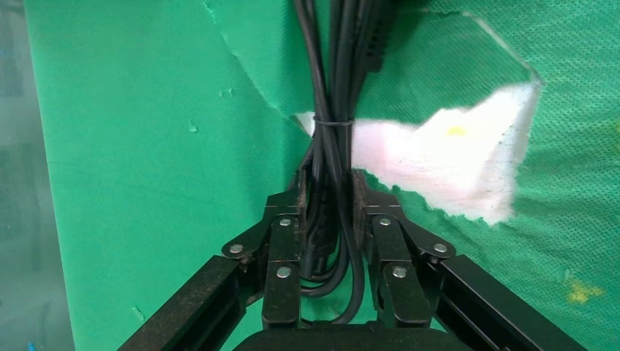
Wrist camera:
[request] If I'm looking through this camera, how far away is the spot at 319,235?
A: 0.093 m
B: 0.171 m
C: 0.050 m
D: 0.027 m
[reply] B
[request] In terms of distance to the camera, which is greater: the spot at 159,25 or the spot at 486,32?
A: the spot at 486,32
B: the spot at 159,25
[reply] B
[request] Which is the far one, the spot at 168,254 or the spot at 183,79?
A: the spot at 183,79
B: the spot at 168,254
[reply] B
[request] How far is the spot at 485,158 located from the spot at 168,254?
A: 0.233 m
B: 0.127 m
[reply] A
[request] Say the depth of the spot at 363,72.
A: 0.417 m
B: 0.248 m
C: 0.148 m
[reply] C
